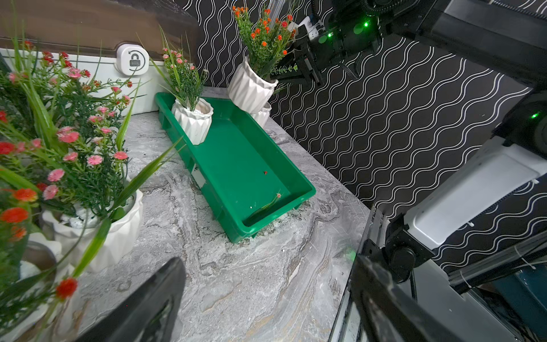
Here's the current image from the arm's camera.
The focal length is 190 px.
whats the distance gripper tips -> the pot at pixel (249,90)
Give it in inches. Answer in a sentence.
The separation between the fingertips and the pot at pixel (249,90) measures 14.1 inches.
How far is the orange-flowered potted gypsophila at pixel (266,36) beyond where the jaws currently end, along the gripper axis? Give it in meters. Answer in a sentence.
To be level with the orange-flowered potted gypsophila at pixel (266,36), the gripper must still advance 0.355 meters.
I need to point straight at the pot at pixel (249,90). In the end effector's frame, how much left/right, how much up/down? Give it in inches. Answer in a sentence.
The alignment correction needed for the pot at pixel (249,90) in the tool frame is 1.6 inches left and 1.3 inches up.
